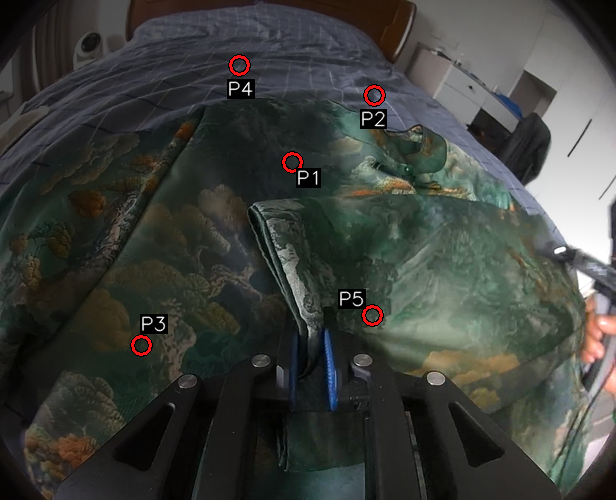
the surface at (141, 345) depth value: 2.8 inches
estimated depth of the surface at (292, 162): 6.1 inches
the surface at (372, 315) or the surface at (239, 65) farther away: the surface at (239, 65)
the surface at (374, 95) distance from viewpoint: 15.8 inches
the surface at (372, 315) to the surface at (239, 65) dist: 19.6 inches
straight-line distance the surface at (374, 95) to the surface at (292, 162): 15.7 inches
